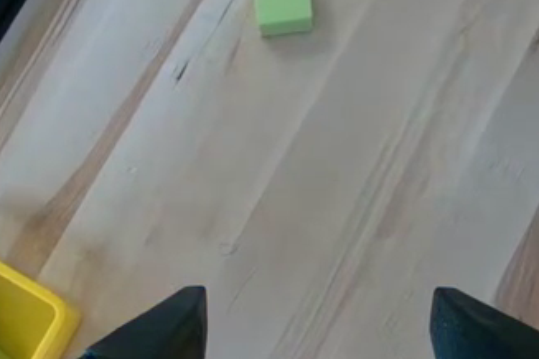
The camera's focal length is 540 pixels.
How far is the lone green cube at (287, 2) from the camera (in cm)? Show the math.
Actual span: about 3.2 cm
Opposite edges: (255, 7), (312, 0)
Span in the image = sqrt((312 - 255)^2 + (7 - 0)^2) = 57 px
Distance = focal length * actual span / span in the image = 540 * 3.2 / 57 = 30.3 cm
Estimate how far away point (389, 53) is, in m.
0.31
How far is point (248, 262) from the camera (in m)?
0.29
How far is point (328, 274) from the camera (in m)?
0.29
